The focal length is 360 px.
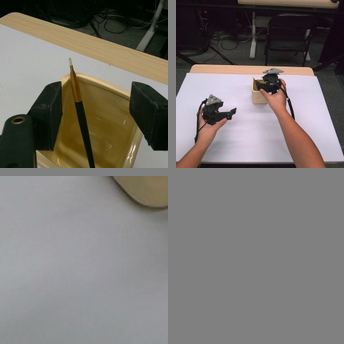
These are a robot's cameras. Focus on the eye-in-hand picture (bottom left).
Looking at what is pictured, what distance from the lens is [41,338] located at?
0.605 ft

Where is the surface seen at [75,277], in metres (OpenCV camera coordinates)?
(-0.005, 0.011, 0.210)

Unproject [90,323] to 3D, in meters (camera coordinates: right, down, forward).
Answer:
(0.004, 0.035, 0.194)

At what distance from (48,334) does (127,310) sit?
0.157 feet

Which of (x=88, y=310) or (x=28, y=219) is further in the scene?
(x=28, y=219)

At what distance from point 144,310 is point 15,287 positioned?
7.5 cm

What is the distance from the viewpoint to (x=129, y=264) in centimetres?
22.2

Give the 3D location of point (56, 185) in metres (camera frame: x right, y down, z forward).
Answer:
(-0.020, -0.054, 0.255)

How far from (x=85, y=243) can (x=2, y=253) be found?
52 mm

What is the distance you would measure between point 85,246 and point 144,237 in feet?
0.14

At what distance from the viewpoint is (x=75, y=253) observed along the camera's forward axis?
0.724ft

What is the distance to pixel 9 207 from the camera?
9.27 inches

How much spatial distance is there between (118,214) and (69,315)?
0.09 m

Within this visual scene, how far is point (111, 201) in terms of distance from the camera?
0.25m

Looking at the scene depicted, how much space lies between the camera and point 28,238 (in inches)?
8.76

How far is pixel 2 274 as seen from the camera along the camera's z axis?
204 mm

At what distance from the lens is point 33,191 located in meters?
0.25

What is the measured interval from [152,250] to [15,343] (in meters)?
0.11

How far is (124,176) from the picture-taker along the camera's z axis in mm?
246
